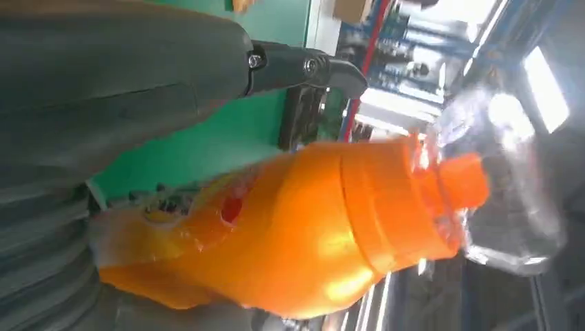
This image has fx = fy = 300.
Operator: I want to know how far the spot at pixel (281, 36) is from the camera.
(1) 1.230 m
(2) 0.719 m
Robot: (2)
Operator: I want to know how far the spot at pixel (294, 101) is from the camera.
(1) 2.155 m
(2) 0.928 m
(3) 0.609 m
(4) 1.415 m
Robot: (2)
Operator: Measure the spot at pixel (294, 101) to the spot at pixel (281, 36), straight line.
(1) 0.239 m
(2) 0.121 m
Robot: (1)
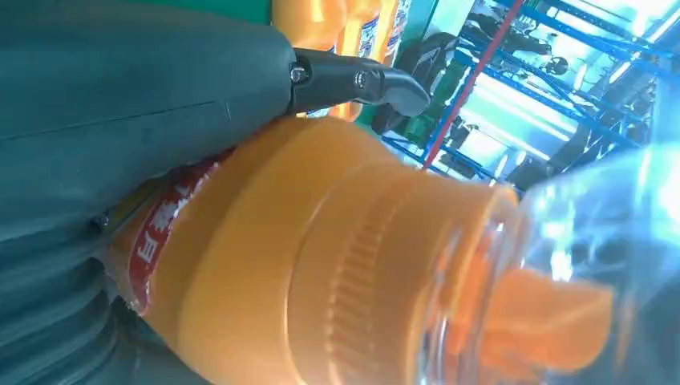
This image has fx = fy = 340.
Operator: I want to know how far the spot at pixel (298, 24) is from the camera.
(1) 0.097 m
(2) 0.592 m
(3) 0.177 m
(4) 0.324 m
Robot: (4)
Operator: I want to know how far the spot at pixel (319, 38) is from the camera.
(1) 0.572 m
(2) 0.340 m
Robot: (2)
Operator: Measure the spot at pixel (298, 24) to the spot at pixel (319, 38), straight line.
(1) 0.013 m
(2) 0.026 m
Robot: (2)
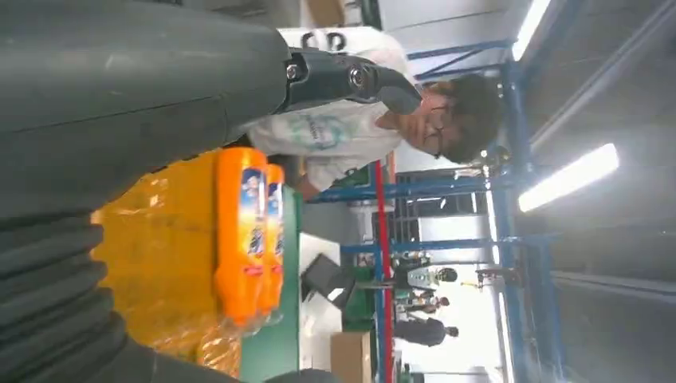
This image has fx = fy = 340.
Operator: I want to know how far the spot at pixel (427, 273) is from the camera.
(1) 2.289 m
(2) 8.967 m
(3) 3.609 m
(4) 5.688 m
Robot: (3)
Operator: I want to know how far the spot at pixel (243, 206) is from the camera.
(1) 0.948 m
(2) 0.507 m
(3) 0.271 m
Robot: (2)
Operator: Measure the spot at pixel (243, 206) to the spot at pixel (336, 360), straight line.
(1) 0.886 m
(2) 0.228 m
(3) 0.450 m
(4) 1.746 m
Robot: (1)
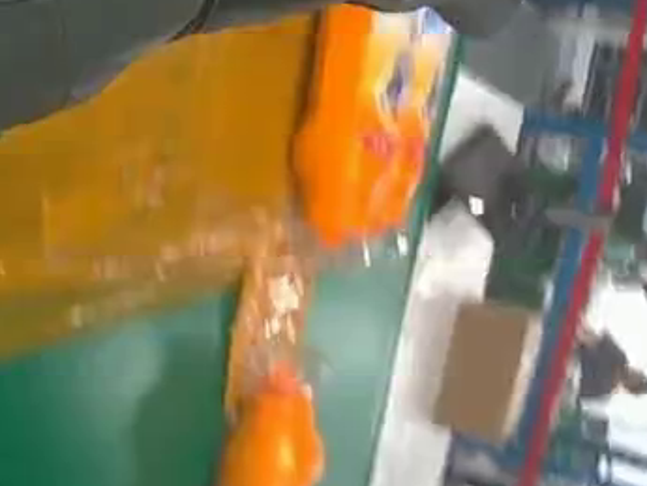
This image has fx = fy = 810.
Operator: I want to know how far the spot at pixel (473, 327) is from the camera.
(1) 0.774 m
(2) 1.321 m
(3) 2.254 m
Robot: (2)
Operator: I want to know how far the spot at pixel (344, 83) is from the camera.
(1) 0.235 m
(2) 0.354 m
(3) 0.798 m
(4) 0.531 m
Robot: (4)
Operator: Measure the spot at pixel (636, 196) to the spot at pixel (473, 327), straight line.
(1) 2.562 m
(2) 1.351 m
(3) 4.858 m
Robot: (1)
